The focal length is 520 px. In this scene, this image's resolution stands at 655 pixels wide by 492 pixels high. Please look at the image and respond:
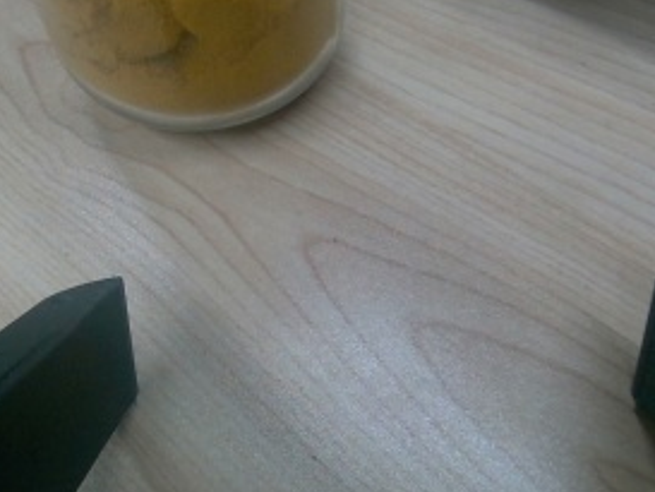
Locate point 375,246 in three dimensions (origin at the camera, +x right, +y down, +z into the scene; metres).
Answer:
(0.010, 0.000, 0.111)

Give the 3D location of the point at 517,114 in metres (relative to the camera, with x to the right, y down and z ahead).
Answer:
(0.046, -0.032, 0.128)

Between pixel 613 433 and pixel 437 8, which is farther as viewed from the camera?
pixel 437 8

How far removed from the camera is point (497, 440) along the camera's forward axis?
0.091 m

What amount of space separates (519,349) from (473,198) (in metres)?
0.035

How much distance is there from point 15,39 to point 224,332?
0.353ft

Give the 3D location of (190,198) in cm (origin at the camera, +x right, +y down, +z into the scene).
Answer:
(-3.1, -1.1, 11.9)

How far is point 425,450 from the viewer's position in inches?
3.54

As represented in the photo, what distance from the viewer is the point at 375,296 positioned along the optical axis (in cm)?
10.5

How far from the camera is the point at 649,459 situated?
87 millimetres

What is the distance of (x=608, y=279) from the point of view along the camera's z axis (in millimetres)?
105

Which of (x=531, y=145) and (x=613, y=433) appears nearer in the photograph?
(x=613, y=433)

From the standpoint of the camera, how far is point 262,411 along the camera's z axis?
3.73 inches

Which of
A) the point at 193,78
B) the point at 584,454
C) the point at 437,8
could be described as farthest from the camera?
the point at 437,8

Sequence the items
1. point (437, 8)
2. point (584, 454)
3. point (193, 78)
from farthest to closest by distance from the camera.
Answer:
point (437, 8) > point (193, 78) > point (584, 454)

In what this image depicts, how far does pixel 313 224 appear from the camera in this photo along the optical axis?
114 mm

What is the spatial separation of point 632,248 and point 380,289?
2.14 inches

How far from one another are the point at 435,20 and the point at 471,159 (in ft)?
0.160

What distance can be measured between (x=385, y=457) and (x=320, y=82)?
92mm

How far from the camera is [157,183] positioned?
0.121 m

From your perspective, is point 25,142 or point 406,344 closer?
point 406,344

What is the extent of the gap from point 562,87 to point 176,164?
0.097 metres

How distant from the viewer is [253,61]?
11.1cm
